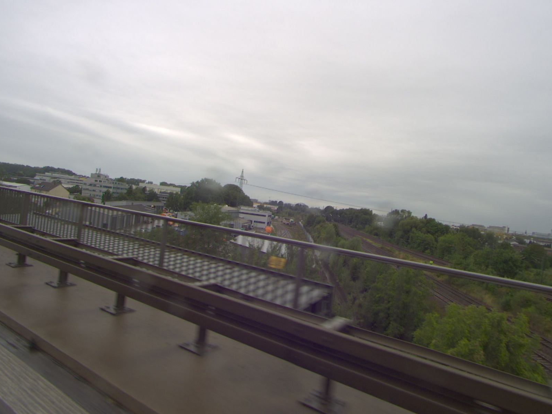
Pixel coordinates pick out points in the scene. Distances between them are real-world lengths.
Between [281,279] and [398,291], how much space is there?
86.6ft

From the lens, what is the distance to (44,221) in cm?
694

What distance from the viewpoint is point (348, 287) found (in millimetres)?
65938

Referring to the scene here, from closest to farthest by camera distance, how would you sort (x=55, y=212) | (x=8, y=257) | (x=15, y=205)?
(x=8, y=257), (x=55, y=212), (x=15, y=205)

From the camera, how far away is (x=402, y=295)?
146 feet

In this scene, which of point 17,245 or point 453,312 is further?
point 453,312

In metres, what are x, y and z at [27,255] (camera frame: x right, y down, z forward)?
(-3.15, 0.59, 4.45)

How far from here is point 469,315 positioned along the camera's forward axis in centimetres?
3032

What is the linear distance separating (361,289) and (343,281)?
7759mm

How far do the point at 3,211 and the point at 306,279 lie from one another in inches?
846

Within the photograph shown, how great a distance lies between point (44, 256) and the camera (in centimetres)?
430

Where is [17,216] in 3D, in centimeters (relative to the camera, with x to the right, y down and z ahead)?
(-572, 20, 780)

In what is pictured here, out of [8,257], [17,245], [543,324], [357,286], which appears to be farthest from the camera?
[357,286]

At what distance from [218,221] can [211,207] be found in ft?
6.60

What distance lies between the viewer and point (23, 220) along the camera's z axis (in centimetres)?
751

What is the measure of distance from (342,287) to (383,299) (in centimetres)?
2908

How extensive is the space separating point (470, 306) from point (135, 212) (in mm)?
29990

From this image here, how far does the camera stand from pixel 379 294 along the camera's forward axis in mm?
46339

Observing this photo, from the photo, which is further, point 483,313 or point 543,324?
point 543,324

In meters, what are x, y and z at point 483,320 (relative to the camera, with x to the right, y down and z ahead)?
(16.77, 8.82, 26.60)

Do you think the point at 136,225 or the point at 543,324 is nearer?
the point at 136,225

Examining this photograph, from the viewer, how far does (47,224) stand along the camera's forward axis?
6.87 meters

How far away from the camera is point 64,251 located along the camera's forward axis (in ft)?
13.0
